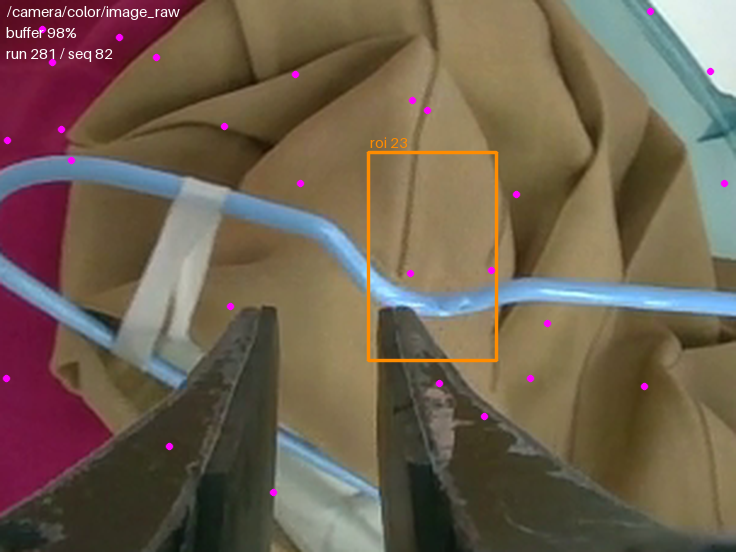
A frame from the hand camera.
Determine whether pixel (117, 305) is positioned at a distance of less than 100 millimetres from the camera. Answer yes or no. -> no
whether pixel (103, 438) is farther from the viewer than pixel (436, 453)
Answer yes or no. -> yes
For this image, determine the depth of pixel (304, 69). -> 264 millimetres
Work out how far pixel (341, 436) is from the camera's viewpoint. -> 204 millimetres
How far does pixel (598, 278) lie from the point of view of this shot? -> 315 millimetres
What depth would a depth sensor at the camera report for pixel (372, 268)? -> 221 millimetres
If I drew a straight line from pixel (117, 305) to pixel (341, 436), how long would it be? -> 61 millimetres
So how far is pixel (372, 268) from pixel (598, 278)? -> 115 millimetres
